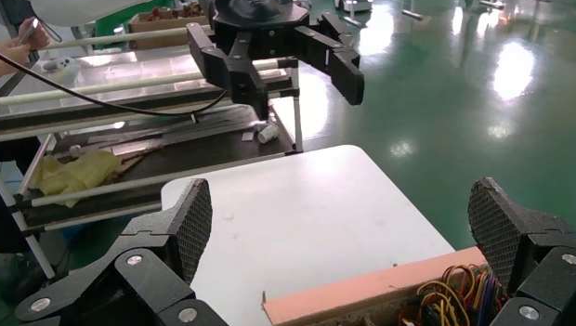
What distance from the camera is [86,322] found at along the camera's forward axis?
0.091m

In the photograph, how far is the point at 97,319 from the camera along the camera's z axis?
0.304ft

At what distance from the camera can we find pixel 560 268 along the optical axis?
0.090 meters

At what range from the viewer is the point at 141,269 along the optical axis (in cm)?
9.7

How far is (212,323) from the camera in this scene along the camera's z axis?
7.9 centimetres

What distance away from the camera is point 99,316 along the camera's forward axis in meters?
0.093

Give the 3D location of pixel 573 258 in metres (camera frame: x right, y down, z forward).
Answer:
(0.069, 0.023, 0.093)

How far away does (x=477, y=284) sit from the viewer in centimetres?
41.4

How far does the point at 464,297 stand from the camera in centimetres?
41.0

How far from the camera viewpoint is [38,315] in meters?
0.084
